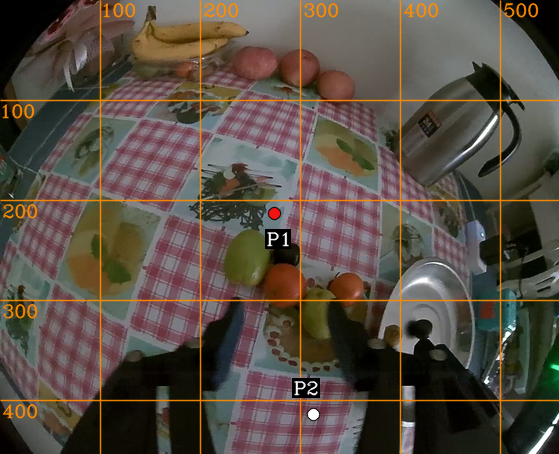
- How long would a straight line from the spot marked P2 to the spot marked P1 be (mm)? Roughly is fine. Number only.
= 223
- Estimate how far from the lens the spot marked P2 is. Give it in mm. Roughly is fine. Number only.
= 173
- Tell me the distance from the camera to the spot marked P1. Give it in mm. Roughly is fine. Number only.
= 232
